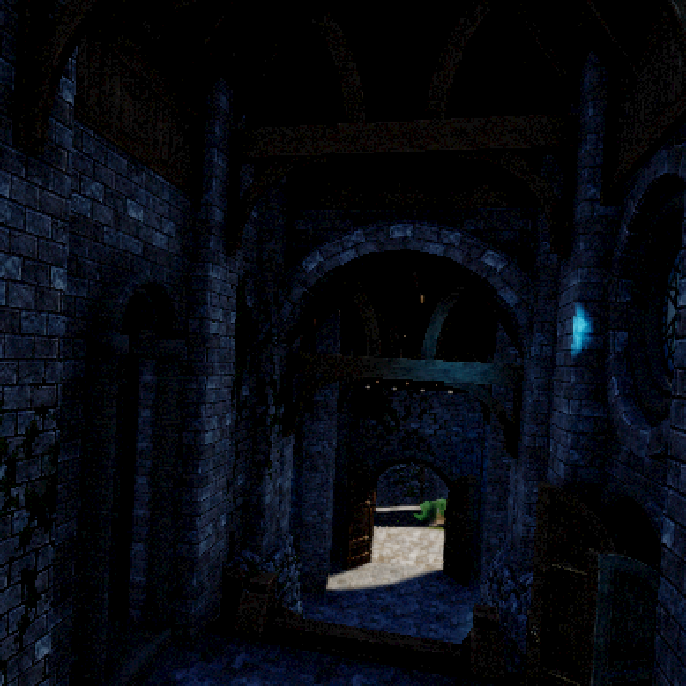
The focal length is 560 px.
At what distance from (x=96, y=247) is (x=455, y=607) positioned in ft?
48.5

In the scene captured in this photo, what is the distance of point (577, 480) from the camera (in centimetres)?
650

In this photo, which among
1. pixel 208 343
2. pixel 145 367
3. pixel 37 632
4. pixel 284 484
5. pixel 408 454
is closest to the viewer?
pixel 37 632

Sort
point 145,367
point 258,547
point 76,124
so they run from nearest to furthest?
point 76,124 < point 145,367 < point 258,547

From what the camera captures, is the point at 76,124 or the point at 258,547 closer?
the point at 76,124

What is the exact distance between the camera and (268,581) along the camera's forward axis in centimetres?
759

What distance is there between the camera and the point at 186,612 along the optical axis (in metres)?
7.21

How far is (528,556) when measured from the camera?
30.6 feet

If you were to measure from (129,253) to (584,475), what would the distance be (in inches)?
220

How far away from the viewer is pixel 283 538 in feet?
37.2

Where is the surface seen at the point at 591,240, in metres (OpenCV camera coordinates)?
(2.75, -1.13, 6.58)

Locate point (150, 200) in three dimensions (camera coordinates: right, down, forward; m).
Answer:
(-2.18, -1.60, 6.31)

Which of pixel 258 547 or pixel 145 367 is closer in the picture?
pixel 145 367

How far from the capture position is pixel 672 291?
5473 millimetres

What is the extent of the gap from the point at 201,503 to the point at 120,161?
4.32 m

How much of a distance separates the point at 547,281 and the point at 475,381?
2.25 meters

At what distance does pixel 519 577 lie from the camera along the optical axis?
9353 mm

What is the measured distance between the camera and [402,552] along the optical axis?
2051cm

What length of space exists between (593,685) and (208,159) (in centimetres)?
685

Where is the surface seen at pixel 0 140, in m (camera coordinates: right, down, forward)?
(-2.34, -1.38, 3.77)

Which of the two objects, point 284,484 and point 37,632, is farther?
point 284,484

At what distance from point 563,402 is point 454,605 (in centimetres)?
1158

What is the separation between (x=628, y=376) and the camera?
5911 mm
